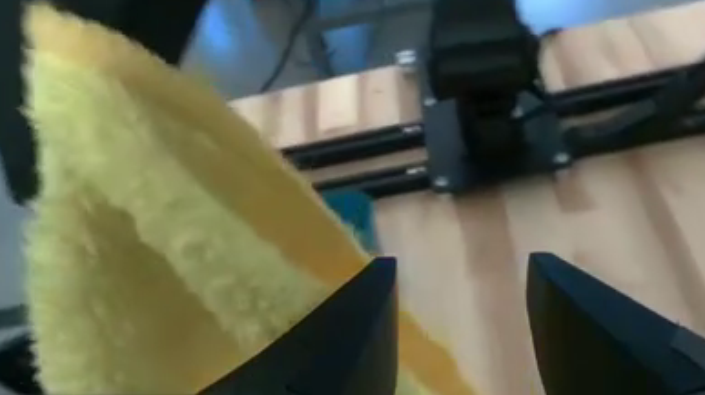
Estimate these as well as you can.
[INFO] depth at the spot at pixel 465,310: 0.458 metres
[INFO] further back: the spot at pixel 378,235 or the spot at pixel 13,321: the spot at pixel 13,321
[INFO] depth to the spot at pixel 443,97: 0.458 metres
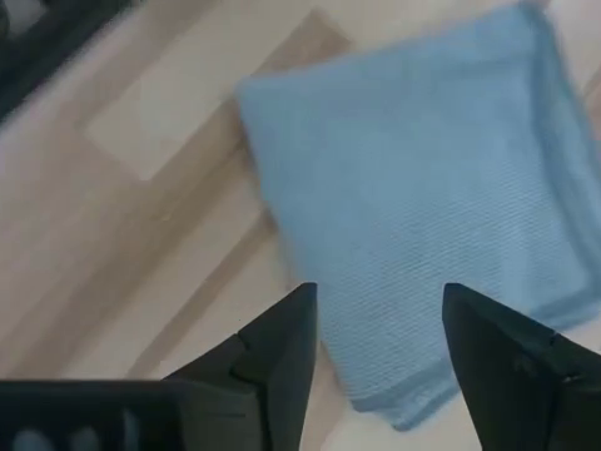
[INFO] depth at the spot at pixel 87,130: 0.168 metres
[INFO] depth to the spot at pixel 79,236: 0.164 metres
